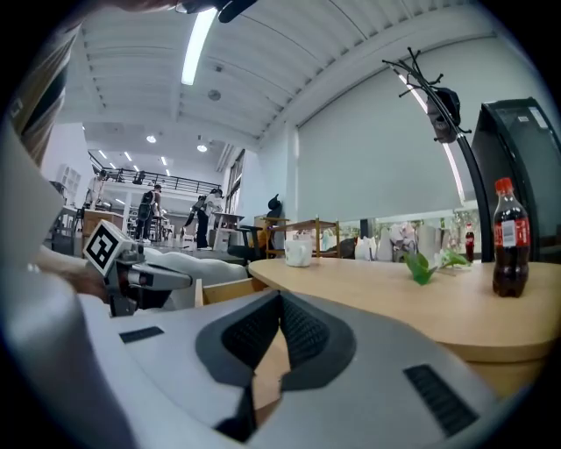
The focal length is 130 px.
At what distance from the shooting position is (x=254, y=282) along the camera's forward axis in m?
0.406

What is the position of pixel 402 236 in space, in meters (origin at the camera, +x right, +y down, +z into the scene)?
(0.816, 0.079, 0.716)

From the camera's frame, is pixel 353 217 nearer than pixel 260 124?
Yes

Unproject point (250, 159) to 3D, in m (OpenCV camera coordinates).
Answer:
(-0.947, -1.918, 3.576)

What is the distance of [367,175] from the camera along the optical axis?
113.3cm

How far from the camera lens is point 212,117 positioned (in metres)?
2.185

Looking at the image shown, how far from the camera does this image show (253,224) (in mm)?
2722

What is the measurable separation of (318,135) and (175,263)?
88.04 inches

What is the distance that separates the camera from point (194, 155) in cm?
633.0

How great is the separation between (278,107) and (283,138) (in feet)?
2.342

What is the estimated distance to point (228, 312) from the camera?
0.226 ft

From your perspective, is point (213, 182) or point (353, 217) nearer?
point (353, 217)

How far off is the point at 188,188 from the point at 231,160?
3181 millimetres

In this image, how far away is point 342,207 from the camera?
53.15 inches

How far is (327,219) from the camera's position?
4.902 feet

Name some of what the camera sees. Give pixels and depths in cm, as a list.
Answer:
- tabletop (394, 289): 18.8 cm

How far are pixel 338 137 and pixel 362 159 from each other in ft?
1.679

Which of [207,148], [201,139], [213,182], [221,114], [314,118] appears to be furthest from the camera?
[213,182]
